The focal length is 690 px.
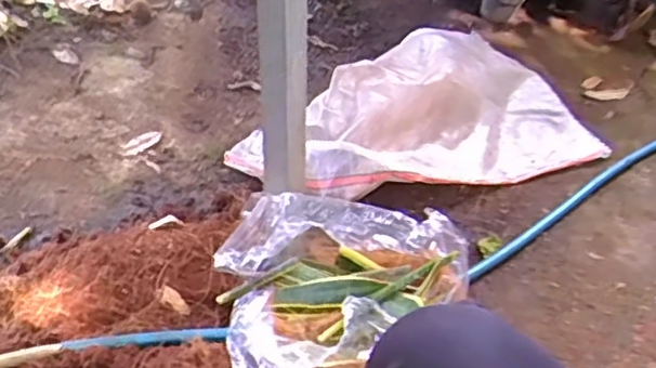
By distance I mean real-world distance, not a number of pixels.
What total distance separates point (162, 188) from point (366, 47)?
72.9 centimetres

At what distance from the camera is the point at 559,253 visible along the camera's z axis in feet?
3.979

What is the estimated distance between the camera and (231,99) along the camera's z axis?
1473 millimetres

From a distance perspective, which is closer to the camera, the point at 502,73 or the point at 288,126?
the point at 288,126

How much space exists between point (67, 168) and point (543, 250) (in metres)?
0.858

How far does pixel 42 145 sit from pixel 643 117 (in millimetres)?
1299

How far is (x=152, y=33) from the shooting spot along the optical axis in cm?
164.4

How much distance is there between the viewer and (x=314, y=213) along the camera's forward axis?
3.046 ft

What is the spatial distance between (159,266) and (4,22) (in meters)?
0.885

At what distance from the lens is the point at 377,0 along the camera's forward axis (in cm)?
193.7

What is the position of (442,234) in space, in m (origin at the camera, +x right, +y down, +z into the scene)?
(0.149, 0.066, 0.905)

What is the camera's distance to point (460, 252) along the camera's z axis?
93.6 centimetres

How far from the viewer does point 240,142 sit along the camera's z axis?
134.8 cm

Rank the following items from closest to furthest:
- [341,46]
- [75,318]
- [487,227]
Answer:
[75,318]
[487,227]
[341,46]

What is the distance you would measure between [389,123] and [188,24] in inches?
25.43

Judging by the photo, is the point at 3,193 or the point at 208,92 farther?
the point at 208,92

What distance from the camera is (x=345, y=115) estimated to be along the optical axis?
128.0 cm

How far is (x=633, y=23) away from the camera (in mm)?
1905

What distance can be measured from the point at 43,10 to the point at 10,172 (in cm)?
55.1

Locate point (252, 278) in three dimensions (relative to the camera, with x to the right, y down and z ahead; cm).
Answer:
(-11.0, 13.8, 101.2)

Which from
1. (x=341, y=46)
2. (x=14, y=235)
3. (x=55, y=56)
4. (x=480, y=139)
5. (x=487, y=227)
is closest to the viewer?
(x=14, y=235)

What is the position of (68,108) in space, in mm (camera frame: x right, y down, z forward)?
(-521, -151, 1394)

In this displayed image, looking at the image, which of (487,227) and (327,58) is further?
(327,58)
